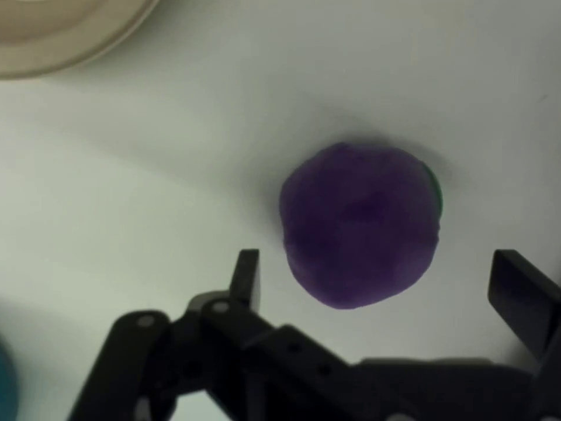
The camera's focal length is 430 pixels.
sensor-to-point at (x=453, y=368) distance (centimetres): 9.4
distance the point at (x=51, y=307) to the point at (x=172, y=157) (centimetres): 10.8
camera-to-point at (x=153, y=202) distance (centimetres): 22.5
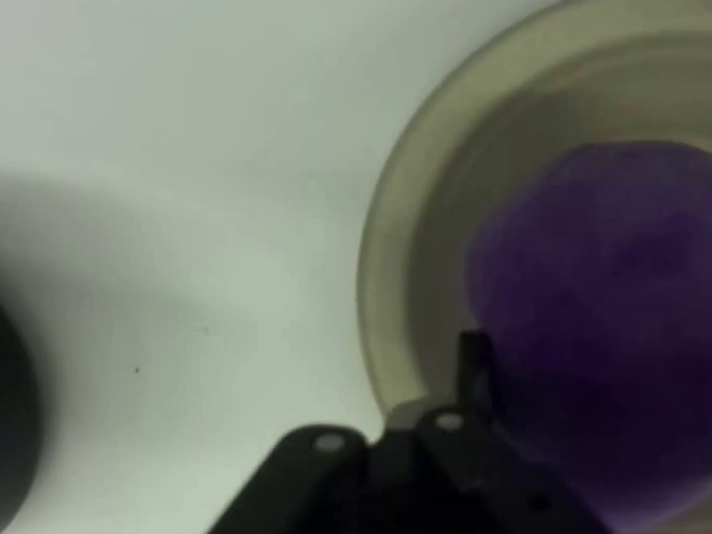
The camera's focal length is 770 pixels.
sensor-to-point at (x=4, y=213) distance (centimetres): 25.4
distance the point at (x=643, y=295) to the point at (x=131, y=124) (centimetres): 16.2
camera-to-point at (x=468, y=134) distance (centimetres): 20.2
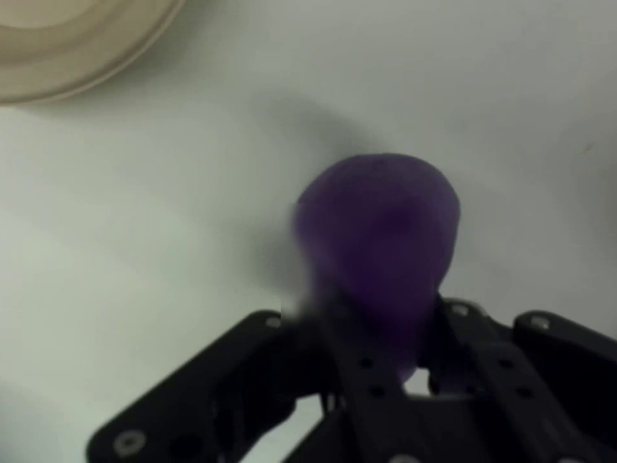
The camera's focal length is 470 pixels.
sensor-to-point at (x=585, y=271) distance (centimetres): 24.3
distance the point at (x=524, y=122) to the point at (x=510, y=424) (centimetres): 17.9
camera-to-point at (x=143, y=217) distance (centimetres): 20.7
